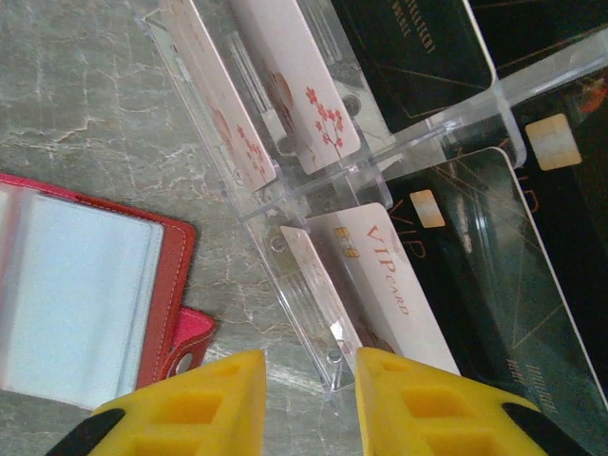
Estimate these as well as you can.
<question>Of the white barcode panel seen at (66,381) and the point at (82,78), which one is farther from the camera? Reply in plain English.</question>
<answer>I can't spot any white barcode panel.</answer>
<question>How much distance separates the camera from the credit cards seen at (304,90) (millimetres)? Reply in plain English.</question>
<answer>Approximately 110 millimeters.</answer>
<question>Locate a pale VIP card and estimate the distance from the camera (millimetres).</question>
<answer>(389,286), 114 millimeters</answer>
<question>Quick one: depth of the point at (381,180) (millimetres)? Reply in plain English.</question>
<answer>Close to 101 millimeters.</answer>
